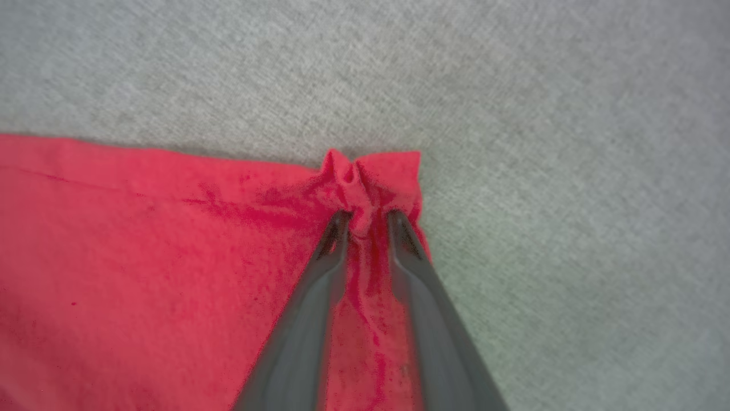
> Estimate depth: pixel (69, 362).
A: 19.7cm
B: 9.4cm
B: 9.4cm
> Estimate depth: pixel (459, 206).
A: 42.4cm
B: 9.5cm
C: 15.7cm
D: 25.8cm
B: 9.5cm
> Estimate depth: pixel (242, 175).
A: 38.3cm
B: 14.1cm
C: 8.6cm
D: 23.3cm
C: 8.6cm
> Estimate depth: pixel (57, 272).
A: 46.0cm
B: 15.4cm
C: 8.9cm
D: 26.7cm
C: 8.9cm
> Estimate depth: pixel (378, 117).
A: 3.4cm
B: 5.5cm
C: 8.9cm
C: 8.9cm
